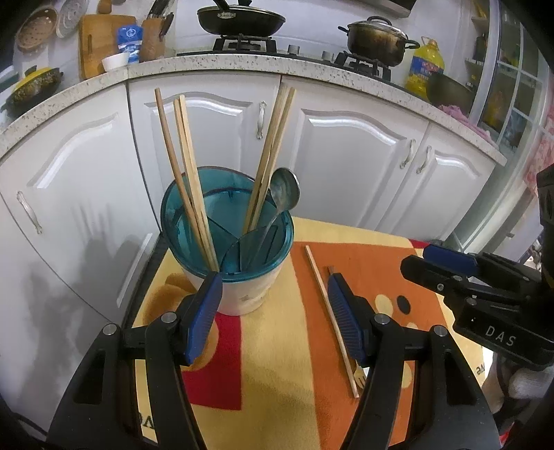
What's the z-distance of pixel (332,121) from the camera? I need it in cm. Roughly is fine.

50 centimeters

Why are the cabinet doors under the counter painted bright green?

They aren't green; they're white.

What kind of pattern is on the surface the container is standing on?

It has a colorful pattern of orange, dark red and yellow areas with round spots.

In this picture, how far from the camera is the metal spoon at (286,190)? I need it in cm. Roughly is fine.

20 centimeters

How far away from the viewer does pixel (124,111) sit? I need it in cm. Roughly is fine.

45 centimeters

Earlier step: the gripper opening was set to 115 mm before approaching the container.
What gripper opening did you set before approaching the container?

I set the gripper opening to 115 mm.

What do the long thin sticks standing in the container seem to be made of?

They seem to be made of wood.

